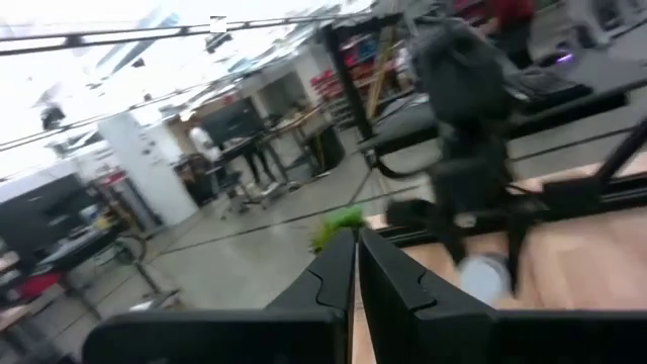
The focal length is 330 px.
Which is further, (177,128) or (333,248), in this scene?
(177,128)

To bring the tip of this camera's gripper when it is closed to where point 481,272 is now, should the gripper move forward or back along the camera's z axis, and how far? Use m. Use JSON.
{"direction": "forward", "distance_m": 0.171}

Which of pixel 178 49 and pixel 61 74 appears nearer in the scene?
pixel 61 74

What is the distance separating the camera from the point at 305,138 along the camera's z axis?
4755 millimetres

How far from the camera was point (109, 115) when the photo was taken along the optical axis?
15.090 ft

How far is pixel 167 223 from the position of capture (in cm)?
506.2

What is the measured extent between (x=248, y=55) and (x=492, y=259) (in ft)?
17.585

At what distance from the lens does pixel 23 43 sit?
3.719 m

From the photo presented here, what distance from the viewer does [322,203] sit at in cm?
388.1

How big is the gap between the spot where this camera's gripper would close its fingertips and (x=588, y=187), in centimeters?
26.2

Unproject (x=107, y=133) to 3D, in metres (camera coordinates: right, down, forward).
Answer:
(-3.091, -0.724, 4.583)

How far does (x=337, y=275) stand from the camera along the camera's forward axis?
71mm

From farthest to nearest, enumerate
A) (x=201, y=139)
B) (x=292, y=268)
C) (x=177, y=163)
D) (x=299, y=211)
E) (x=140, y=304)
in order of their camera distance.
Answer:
(x=177, y=163) > (x=201, y=139) > (x=299, y=211) > (x=140, y=304) > (x=292, y=268)

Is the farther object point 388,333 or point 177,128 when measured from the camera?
point 177,128

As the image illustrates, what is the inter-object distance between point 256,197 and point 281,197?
374mm

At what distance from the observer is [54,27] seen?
3837 millimetres

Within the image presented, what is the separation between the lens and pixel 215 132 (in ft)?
15.281

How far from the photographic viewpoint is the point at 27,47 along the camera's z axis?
3751mm

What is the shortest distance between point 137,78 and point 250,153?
2.001 m

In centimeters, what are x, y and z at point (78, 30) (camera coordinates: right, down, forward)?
(-305.5, -190.0, 398.6)

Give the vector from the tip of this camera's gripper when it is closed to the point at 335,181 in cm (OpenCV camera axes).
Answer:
(10.7, -7.0, 435.7)

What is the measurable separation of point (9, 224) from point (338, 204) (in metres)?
2.717

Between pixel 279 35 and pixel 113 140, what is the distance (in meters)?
2.877

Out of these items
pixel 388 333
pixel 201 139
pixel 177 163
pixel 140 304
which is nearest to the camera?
pixel 388 333

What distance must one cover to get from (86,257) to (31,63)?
3064 millimetres

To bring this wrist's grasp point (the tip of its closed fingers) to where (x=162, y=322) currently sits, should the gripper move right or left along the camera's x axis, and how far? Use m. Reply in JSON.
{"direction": "left", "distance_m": 0.028}

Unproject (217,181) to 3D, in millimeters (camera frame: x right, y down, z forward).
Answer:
(-1596, -55, 4808)
